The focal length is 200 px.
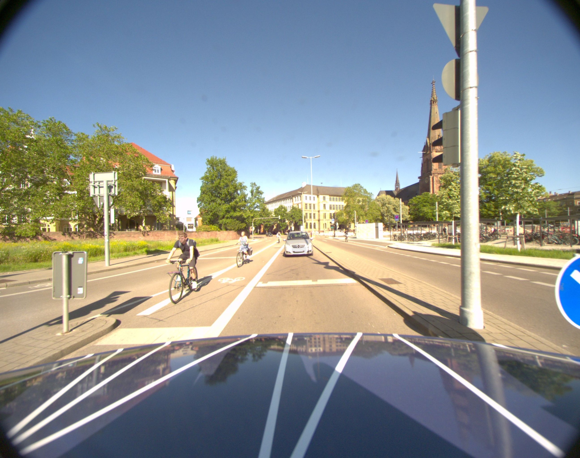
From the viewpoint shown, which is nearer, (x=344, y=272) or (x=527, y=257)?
(x=344, y=272)

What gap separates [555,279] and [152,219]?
56985 mm

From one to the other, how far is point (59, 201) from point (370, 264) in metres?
44.6

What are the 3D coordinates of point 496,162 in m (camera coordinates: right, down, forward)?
(50.91, -16.93, 50.51)

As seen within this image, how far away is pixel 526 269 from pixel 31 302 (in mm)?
16929

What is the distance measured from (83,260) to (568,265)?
2502cm

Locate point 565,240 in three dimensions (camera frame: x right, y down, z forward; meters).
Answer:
(22.40, 0.75, 16.64)

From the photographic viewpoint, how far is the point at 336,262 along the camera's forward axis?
970 cm

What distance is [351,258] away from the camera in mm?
10722

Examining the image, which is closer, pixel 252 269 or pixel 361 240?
pixel 252 269

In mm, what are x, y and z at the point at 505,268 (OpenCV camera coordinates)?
(8743, 1525, 8322)

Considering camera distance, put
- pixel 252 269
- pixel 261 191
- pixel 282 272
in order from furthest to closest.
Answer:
pixel 261 191 > pixel 252 269 > pixel 282 272

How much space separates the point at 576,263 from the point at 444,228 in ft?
123

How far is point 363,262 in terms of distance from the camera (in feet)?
31.2

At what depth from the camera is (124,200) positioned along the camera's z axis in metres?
32.6

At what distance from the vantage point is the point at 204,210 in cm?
6974

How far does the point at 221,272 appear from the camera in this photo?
361 inches

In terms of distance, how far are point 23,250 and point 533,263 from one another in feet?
82.0

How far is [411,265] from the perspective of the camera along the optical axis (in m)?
8.98

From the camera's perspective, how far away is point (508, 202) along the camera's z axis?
1223 cm

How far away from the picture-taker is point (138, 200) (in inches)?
1261

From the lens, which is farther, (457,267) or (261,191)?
(261,191)

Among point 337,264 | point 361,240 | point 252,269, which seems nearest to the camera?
point 337,264
